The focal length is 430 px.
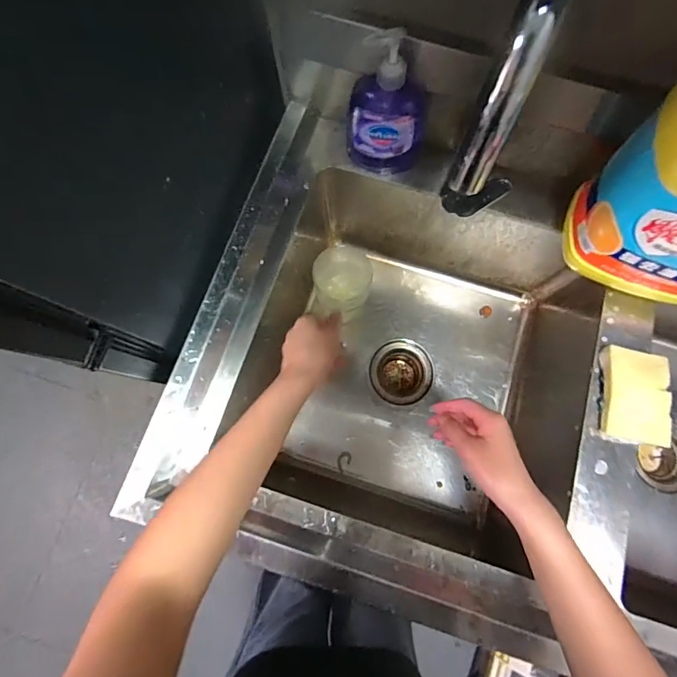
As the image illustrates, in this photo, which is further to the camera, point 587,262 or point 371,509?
point 371,509

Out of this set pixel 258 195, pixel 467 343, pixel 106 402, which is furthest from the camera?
pixel 106 402

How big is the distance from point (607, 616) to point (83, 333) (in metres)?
0.480

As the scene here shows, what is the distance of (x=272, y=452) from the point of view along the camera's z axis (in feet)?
1.415

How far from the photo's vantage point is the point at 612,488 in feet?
1.621

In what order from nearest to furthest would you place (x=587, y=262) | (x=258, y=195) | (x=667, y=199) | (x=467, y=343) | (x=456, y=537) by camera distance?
(x=667, y=199)
(x=587, y=262)
(x=258, y=195)
(x=456, y=537)
(x=467, y=343)

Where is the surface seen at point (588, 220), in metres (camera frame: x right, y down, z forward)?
(0.279, -0.133, 0.457)

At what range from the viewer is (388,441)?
30.45 inches

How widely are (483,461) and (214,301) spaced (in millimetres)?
351

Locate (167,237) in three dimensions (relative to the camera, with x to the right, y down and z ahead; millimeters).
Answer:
(-198, -121, 503)

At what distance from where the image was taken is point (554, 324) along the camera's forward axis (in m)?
0.721

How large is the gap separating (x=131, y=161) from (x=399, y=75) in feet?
0.970

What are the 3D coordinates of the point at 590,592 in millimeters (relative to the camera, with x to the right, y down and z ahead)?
(206, 205, 363)

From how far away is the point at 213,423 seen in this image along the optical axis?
1.725 feet

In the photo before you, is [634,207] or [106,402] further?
[106,402]

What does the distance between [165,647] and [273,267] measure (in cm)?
39.3

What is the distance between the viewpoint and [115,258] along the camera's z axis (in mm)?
454

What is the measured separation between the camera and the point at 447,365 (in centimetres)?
78.1

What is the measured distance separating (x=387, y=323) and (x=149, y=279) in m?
0.446

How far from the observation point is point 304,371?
45.3 centimetres

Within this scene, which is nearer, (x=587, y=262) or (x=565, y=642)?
(x=565, y=642)

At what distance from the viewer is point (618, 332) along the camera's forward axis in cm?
52.7

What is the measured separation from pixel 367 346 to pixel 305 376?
408mm
